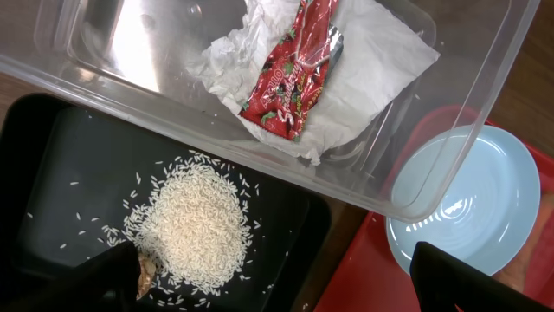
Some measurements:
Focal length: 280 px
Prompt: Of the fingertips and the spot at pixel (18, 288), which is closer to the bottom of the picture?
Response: The spot at pixel (18, 288) is closer to the bottom edge than the fingertips.

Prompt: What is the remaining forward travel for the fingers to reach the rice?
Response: Approximately 14.7 cm.

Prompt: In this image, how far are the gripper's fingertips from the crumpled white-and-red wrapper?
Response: 17.6 cm away.

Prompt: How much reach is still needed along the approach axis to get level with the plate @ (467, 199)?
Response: 19.6 cm ahead.

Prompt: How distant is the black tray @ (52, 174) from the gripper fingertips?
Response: 25.6 cm away.

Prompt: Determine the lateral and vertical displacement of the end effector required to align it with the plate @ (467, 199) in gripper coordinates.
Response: To line the gripper up with the plate @ (467, 199) in its own frame, it should move 21.9 cm right and 11.2 cm down.

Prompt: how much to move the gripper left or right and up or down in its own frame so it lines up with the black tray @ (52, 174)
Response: Move the gripper 20.3 cm left and 5.2 cm down.

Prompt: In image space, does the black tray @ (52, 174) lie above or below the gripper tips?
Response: The black tray @ (52, 174) appears above the gripper tips in the picture.

